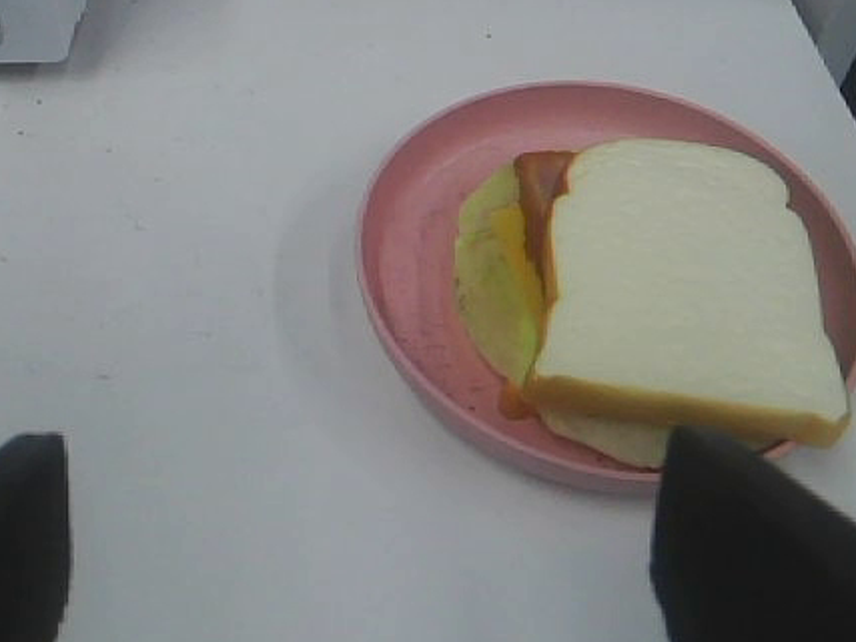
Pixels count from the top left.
Report fingertip-to-sandwich seen at (680, 297) range. In millimeters, please. Digits only.
=> 279
Relative to the TCP, is the round pink plate seen at (413, 229) off to the right? Yes or no?
=> Yes.
How far is the round pink plate seen at (413, 229) beyond where the jaws currently end, along the gripper axis? In millimeters, please. Digits only.
=> 321
